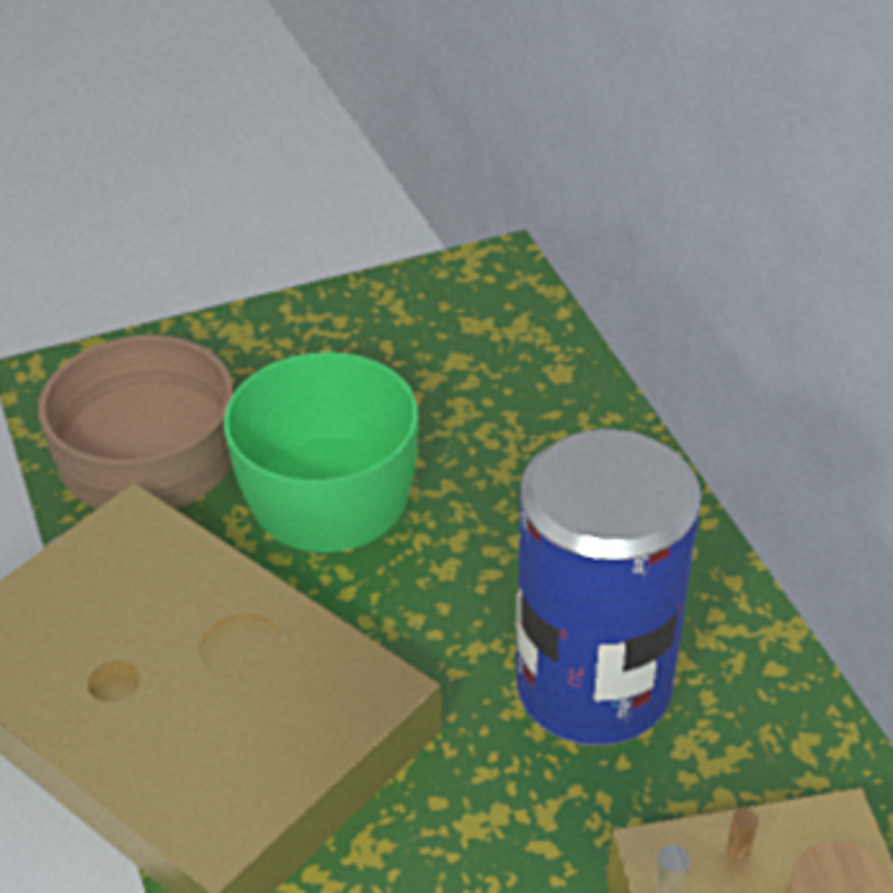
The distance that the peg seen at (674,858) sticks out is 2.1 cm.
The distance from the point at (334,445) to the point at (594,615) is 22.9 cm.
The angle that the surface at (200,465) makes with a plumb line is 3°.
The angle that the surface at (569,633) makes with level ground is 90°.
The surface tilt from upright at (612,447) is 90°.
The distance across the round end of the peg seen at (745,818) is 0.9 cm.
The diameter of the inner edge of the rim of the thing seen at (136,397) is 8.5 cm.
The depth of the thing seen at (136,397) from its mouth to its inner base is 2.9 cm.
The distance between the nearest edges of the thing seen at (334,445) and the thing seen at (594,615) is 9.1 cm.
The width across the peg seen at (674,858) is 1.1 cm.
